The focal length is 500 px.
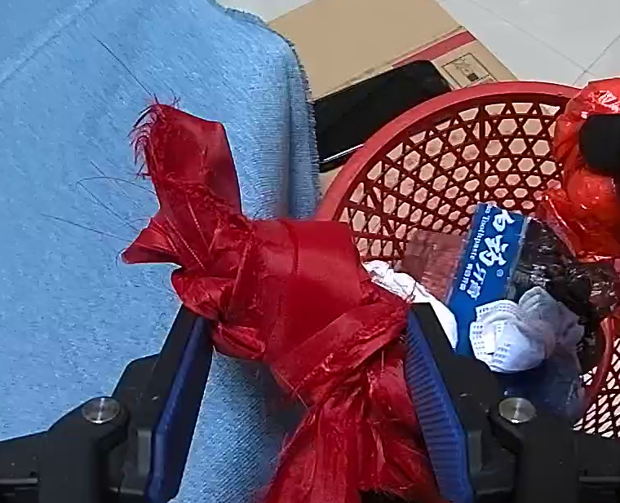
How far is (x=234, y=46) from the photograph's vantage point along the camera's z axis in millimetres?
276

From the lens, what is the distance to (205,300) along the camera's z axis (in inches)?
4.39

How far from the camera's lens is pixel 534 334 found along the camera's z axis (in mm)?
252

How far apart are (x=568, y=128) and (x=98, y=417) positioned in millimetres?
180

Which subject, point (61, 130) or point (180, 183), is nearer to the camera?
point (180, 183)

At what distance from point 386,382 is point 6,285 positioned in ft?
0.734

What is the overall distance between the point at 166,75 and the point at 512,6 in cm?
105.1

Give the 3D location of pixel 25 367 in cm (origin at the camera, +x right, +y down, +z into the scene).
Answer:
(-14.0, 6.2, 21.6)

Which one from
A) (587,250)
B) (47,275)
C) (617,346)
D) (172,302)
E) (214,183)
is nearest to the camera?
(214,183)

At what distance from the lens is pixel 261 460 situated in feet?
0.589

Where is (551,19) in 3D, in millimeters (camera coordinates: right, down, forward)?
(563, -516, 968)

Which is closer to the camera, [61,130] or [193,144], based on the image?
[193,144]

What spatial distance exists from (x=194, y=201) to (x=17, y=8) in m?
0.417

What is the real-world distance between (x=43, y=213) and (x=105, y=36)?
0.456 ft

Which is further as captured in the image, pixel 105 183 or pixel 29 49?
pixel 29 49

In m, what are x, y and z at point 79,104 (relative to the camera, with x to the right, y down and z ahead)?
(-0.145, -0.089, 0.281)

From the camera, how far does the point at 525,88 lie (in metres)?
0.267

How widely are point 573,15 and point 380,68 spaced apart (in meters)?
0.821

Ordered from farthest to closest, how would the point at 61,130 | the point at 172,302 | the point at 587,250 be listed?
the point at 61,130 > the point at 172,302 > the point at 587,250

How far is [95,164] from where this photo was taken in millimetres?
254

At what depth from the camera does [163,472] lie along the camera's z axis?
7.1 cm

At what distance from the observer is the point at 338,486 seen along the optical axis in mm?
98

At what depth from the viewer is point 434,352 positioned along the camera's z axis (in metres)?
0.096
